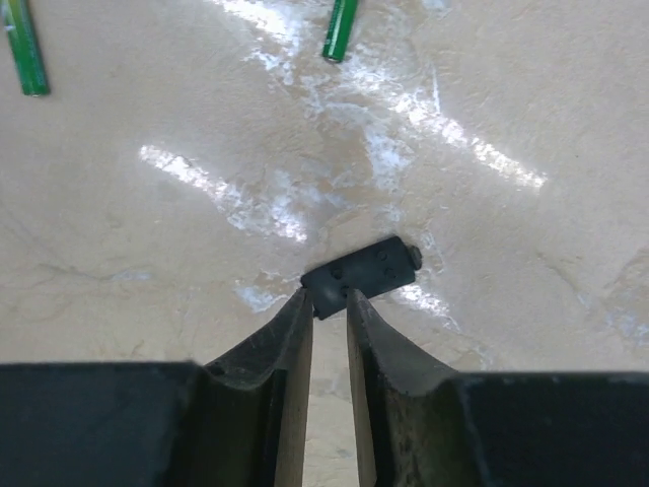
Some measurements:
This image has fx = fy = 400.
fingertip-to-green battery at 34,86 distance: 170mm
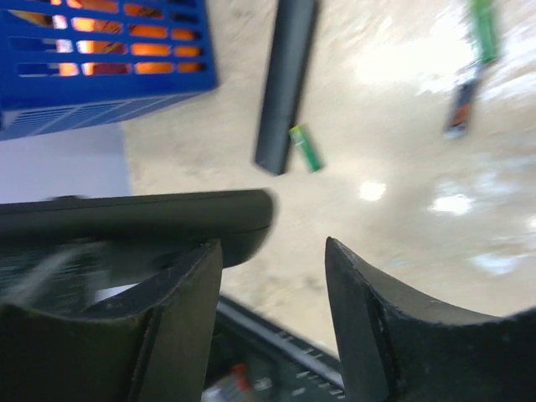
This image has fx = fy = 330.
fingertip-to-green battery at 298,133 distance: 157mm
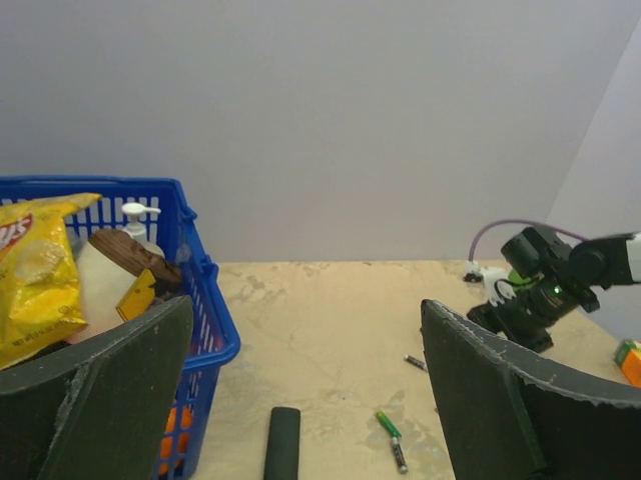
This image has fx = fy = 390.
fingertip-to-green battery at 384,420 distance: 431mm
